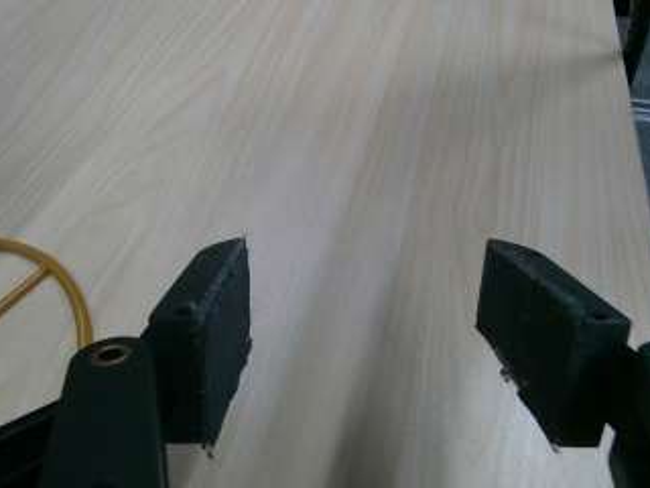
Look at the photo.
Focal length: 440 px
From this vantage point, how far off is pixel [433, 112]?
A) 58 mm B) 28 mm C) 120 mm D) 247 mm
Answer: D) 247 mm
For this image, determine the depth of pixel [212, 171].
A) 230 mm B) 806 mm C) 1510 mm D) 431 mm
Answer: A) 230 mm
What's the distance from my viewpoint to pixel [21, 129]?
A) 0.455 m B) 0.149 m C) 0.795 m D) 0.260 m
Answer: D) 0.260 m
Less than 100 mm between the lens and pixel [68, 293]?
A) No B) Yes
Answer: A) No
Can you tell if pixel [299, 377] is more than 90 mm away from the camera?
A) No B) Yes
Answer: B) Yes
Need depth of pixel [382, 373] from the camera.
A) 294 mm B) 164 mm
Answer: B) 164 mm
